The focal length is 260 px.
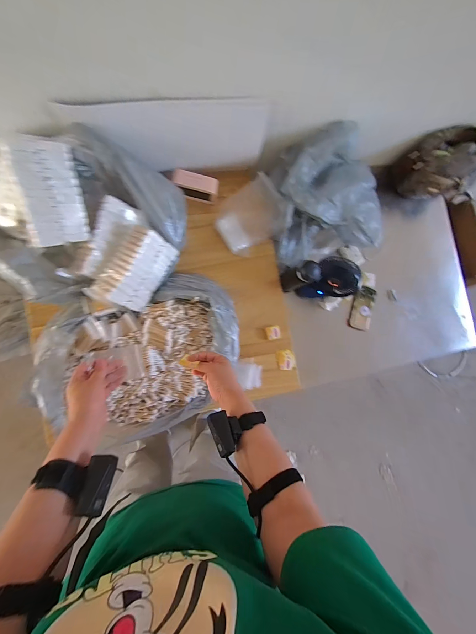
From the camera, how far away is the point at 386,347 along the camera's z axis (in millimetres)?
1508

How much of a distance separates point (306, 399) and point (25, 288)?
1.288m

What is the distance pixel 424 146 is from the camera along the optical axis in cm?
97.4

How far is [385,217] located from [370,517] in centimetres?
157.3

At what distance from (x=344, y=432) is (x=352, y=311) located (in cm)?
83.4

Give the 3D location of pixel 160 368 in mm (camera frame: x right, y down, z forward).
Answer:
(-210, 141, 713)

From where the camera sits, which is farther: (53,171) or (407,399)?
(407,399)

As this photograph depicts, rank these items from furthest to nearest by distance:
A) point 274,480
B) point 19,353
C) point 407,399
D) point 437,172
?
point 407,399
point 19,353
point 437,172
point 274,480

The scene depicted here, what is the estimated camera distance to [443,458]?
1.829 meters

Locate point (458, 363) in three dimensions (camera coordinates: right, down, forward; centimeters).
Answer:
(144.1, 30.1, 171.1)

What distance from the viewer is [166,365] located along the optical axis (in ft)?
2.357

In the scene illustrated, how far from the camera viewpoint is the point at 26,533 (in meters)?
0.300

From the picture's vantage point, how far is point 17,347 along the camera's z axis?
1137mm

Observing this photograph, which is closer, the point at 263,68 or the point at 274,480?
the point at 274,480

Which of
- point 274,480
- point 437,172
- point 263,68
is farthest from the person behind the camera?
point 437,172

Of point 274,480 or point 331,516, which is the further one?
point 331,516

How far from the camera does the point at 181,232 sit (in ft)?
2.483

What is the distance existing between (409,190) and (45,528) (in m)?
1.421

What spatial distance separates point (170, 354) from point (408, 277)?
4.270ft

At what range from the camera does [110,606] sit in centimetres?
24.0

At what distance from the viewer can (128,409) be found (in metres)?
0.726

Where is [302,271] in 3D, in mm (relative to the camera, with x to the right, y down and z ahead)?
(186, -132, 757)

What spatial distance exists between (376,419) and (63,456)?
1622 mm
